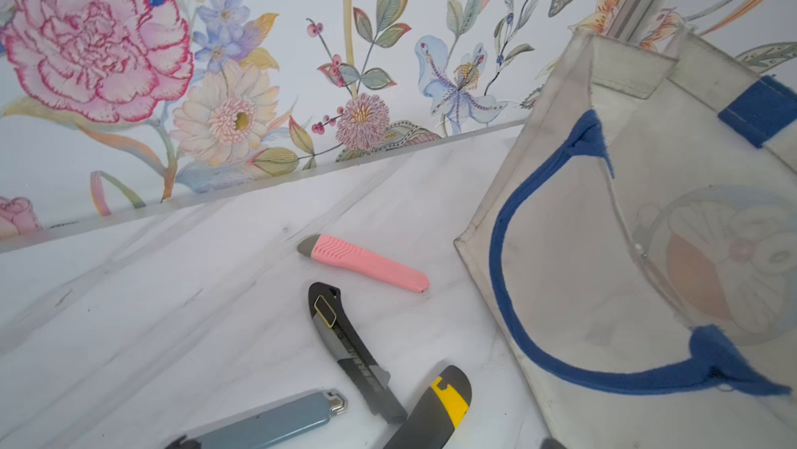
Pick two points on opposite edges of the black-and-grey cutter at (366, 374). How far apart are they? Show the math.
Actual size ≈ 15.3 cm
Opposite edges: (313, 284), (395, 423)
Apparent size = √((395 - 313)² + (423 - 284)²) = 161 px
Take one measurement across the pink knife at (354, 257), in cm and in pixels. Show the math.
Actual size ≈ 15.6 cm
Opposite edges: (301, 241), (428, 281)
Apparent size = √((428 - 301)² + (281 - 241)²) = 133 px
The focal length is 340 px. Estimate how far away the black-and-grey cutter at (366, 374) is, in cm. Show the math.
Distance from the camera = focal length × actual size / apparent size = 340 × 15.3 / 161 = 32.3 cm
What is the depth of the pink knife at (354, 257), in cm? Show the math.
Distance from the camera = focal length × actual size / apparent size = 340 × 15.6 / 133 = 39.9 cm
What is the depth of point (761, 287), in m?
0.246
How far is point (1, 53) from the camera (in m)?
0.298
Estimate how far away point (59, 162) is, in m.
0.372
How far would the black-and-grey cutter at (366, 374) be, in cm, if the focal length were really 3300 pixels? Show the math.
Distance from the camera = focal length × actual size / apparent size = 3300 × 15.3 / 161 = 313.6 cm
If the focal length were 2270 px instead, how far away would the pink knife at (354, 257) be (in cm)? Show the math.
Distance from the camera = focal length × actual size / apparent size = 2270 × 15.6 / 133 = 266.3 cm
